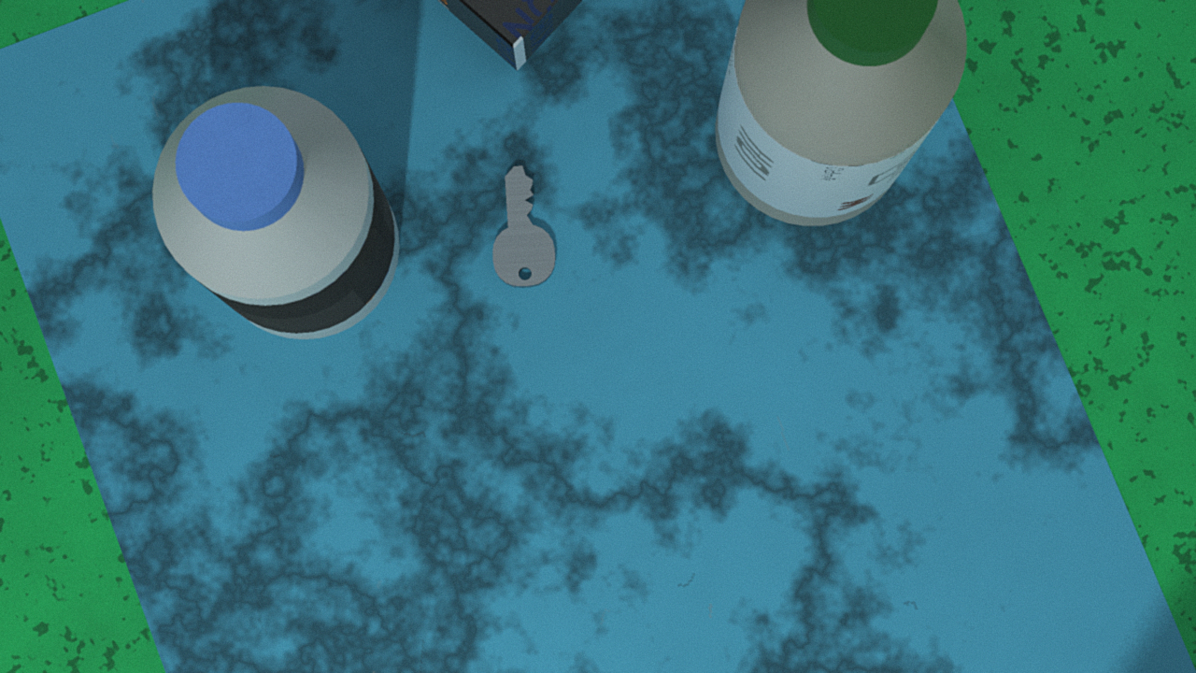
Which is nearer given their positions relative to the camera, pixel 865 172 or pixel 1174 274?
pixel 865 172

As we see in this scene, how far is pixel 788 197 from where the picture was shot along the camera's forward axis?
23.70 inches

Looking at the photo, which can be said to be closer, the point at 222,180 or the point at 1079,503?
the point at 222,180

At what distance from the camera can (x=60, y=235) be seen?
636 millimetres

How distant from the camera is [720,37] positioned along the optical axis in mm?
644

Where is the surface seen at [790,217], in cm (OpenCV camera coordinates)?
(5.8, -3.6, 62.7)

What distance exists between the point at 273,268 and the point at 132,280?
4.40 inches

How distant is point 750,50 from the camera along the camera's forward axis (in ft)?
1.75

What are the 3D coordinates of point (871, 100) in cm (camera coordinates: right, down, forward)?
(6.8, -5.9, 51.8)

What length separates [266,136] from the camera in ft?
1.69

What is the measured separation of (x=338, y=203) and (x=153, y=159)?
0.400 ft

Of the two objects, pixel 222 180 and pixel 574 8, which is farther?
pixel 574 8

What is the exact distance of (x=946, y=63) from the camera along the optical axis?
52.7cm

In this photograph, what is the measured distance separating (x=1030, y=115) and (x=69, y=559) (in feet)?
1.06

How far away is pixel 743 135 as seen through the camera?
57.7cm

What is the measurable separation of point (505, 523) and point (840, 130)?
171mm

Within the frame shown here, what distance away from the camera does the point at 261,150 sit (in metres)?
0.51
